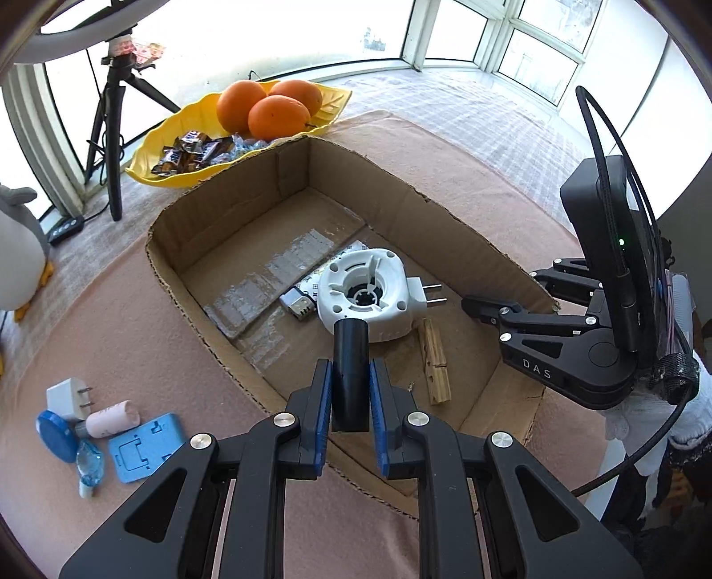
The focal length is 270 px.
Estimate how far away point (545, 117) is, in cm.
70.0
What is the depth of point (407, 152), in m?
0.323
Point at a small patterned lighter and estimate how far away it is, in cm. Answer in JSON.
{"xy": [307, 299], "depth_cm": 19.1}
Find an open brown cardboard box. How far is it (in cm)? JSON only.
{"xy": [249, 187], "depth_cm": 20.7}
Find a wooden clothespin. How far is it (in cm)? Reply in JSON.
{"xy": [435, 368], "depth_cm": 17.3}
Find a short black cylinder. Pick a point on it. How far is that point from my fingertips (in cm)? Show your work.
Where the fingertips would meet: at (350, 367), depth ≈ 13.1 cm
Short black cylinder: at (350, 374), depth ≈ 11.3 cm
Forward = object depth − fingertip depth = 11.3 − 13.1 = -1.8 cm
Right of the fingertips ≈ 0.0 cm
Down from the fingertips ≈ -0.2 cm
Distance = √(forward² + right² + down²) = √((-1.8)² + 0.0² + (-0.2)²) = 1.8 cm
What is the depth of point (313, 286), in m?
0.195
